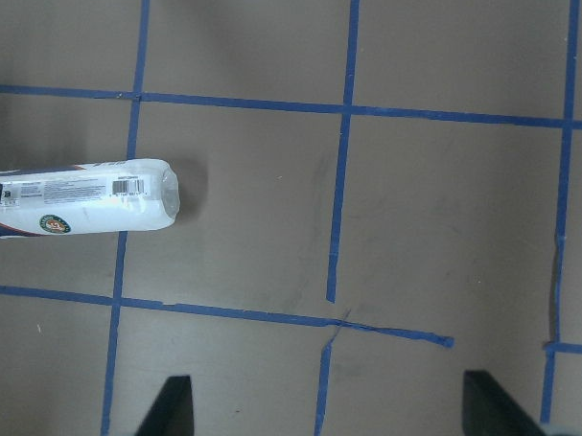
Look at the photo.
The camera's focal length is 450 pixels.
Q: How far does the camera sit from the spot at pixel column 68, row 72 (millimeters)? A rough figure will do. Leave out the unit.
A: 521
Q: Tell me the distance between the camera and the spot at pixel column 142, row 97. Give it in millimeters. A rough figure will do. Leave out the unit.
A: 514
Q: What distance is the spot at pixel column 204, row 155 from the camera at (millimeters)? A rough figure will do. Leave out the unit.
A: 507
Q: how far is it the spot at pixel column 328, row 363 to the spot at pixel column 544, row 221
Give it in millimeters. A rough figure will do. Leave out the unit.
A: 279
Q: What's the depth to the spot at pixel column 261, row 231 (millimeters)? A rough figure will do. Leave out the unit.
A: 500
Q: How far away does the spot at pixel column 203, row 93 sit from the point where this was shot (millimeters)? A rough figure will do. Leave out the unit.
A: 508
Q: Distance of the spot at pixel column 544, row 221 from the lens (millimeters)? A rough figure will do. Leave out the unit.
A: 475
